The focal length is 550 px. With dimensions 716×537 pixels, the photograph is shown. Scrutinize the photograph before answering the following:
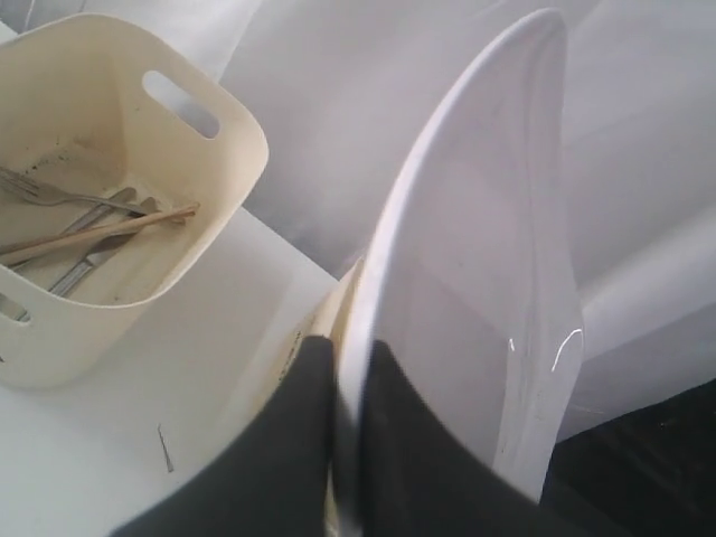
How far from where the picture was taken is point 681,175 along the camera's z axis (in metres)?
0.536

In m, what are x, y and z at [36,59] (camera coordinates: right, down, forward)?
(-0.236, -0.135, 0.410)

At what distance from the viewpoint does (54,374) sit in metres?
0.394

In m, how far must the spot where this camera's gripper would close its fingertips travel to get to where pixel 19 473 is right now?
0.365

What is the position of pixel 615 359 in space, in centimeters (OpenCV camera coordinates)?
(31.1, 13.9, 66.8)

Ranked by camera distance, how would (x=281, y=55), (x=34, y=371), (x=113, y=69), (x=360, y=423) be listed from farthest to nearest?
(x=281, y=55)
(x=113, y=69)
(x=34, y=371)
(x=360, y=423)

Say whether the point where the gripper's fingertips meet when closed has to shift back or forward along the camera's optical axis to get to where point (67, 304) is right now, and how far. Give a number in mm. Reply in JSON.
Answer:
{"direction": "forward", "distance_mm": 183}

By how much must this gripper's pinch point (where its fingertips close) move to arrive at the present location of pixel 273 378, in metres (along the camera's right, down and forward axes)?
(-0.081, 0.100, 0.421)

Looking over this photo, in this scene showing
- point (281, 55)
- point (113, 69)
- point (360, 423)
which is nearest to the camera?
point (360, 423)

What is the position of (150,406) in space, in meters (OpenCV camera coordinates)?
(-0.170, 0.134, 0.456)

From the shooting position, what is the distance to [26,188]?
0.481 m

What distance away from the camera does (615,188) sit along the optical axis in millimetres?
562

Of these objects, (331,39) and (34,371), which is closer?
(34,371)

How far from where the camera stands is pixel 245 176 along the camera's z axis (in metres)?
0.513

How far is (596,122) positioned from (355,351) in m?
0.502

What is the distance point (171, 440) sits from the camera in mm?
450

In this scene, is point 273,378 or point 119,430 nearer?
point 119,430

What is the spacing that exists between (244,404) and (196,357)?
0.202 ft

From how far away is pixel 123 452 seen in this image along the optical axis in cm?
42.3

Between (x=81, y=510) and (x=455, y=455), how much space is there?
398 mm

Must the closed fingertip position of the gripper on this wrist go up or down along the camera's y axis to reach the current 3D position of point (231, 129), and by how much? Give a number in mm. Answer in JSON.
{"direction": "up", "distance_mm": 138}

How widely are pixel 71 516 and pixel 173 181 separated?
31.4 cm

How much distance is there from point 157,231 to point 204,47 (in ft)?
0.681

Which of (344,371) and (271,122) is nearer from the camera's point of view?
(344,371)

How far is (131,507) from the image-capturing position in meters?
0.404

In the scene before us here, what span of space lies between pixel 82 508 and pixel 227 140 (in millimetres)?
319

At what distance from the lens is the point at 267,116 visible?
62.6 cm
